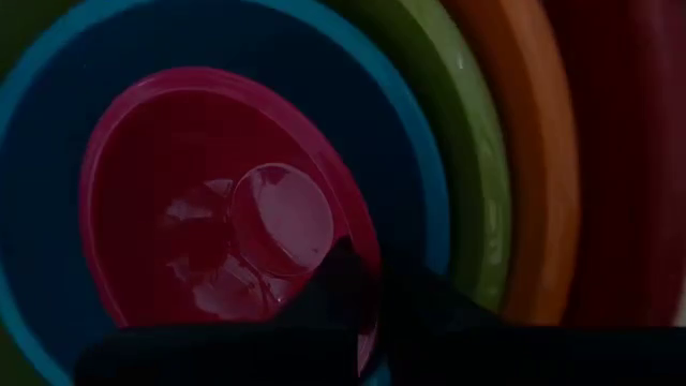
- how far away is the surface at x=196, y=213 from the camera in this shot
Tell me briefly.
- Approximately 140 millimeters.
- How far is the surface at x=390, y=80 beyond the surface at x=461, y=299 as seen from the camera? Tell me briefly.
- Looks like 33 millimeters.
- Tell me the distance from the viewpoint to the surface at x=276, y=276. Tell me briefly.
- Roughly 138 millimeters from the viewpoint.
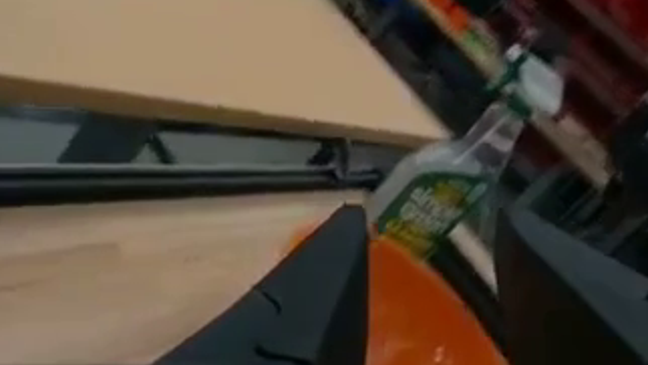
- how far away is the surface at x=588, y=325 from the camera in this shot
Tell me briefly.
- Approximately 70 millimeters.
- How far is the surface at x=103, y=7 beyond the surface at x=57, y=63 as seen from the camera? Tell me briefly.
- Looks like 118 millimeters.
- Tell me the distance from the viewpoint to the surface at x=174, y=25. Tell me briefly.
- Roughly 745 millimeters from the viewpoint.
